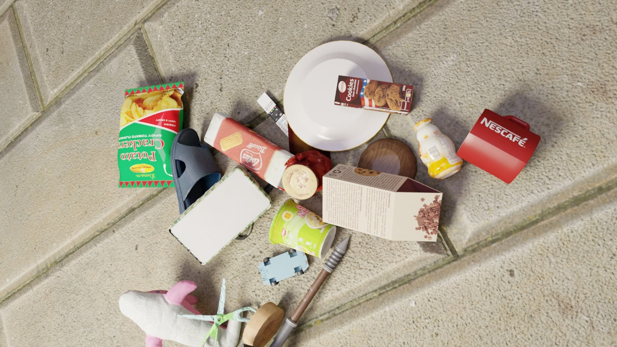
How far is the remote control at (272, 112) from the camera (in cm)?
97.0
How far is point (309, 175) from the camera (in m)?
0.82
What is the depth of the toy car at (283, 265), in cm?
91.9
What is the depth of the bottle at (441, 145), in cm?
78.7
